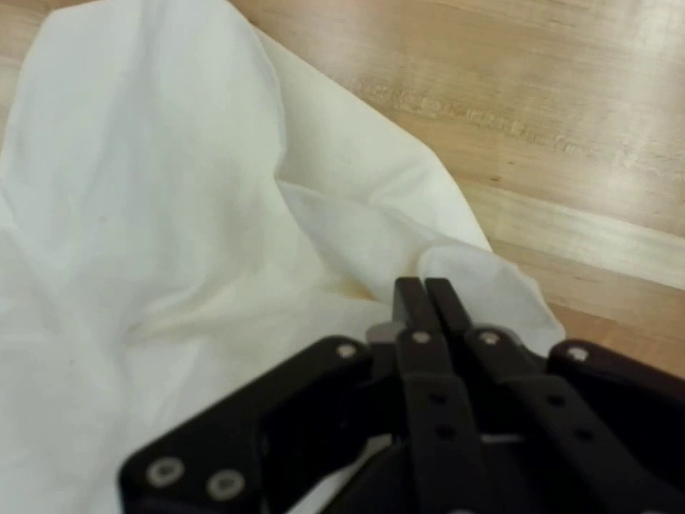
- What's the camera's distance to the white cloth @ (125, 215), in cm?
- Estimated at 28.2 cm.
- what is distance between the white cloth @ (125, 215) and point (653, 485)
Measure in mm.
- About 269 mm, straight-line.
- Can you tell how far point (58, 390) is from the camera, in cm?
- About 29.0 cm.
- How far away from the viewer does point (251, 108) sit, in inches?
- Roughly 10.4 in from the viewpoint.
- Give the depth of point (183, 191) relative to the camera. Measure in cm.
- I'd say 27.8 cm.
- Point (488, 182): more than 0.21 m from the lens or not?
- yes
